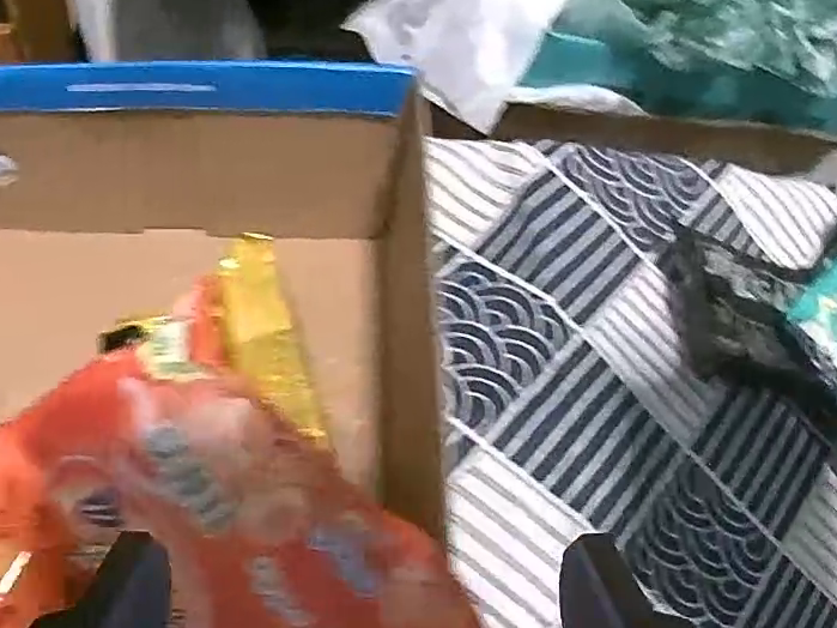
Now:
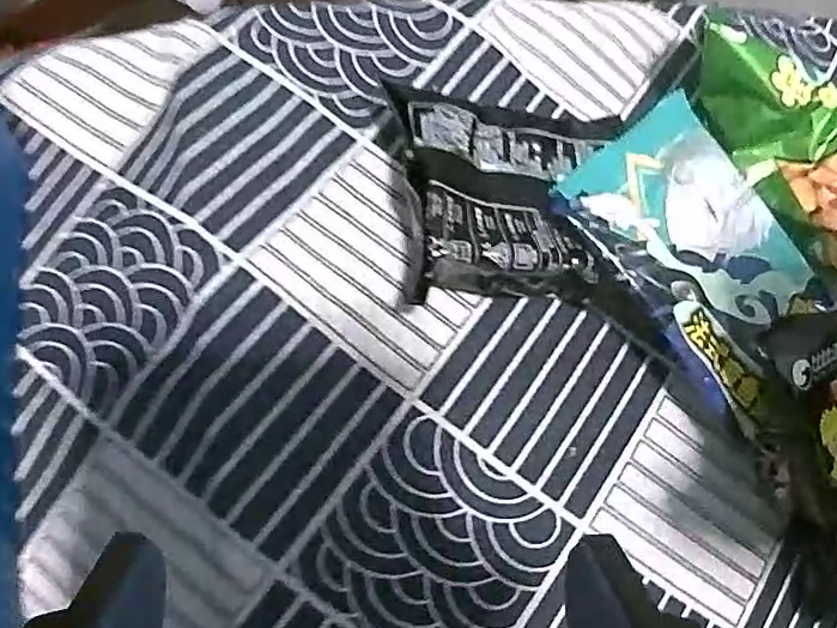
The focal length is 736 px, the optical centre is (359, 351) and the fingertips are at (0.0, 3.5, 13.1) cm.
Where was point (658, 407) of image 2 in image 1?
[824, 473]
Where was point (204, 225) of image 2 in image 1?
[558, 304]
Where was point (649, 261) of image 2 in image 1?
[834, 370]
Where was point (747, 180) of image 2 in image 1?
out of view
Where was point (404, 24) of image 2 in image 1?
[672, 178]
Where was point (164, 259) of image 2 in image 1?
[528, 324]
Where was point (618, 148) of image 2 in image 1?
[812, 291]
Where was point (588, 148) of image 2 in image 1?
[794, 288]
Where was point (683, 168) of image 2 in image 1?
out of view
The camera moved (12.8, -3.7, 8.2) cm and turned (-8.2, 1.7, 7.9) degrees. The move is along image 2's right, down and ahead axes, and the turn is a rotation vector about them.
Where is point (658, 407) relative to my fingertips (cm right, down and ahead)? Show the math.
Same point in image 1: (824, 473)
Lens distortion: too large to triangulate
Depth by eye ≈ 25.5 cm
Right of the camera ≈ 11.0 cm
Down from the camera ≈ 2.1 cm
Offset = (right, down, depth) − fingertips = (11.0, 2.1, 25.5) − (0.0, 3.5, 13.1) = (11.0, -1.4, 12.4) cm
Between the fingers? no
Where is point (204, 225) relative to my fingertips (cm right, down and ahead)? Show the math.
Same point in image 1: (558, 304)
Lens distortion: small
Without the rotation = (558, 304) rotated by (8.2, -1.7, -7.9) degrees = (523, 172)
Parallax in x = 523 − 204 = 319 px
Pixels from centre = 523 − 359 = 164 px
Depth = (focal length × move right − pixels from centre × move ahead) ÷ parallax = (736 × 12.8 − 164 × 8.2) ÷ 319 = (9420.8 − 1344.8) ÷ 319 = 8076 ÷ 319 = 25.3 cm
Right of the camera ≈ -5.5 cm
Down from the camera ≈ -4.4 cm
Offset = (right, down, depth) − fingertips = (-5.5, -4.4, 25.3) − (0.0, 3.5, 13.1) = (-5.5, -7.9, 12.2) cm
Between the fingers? no
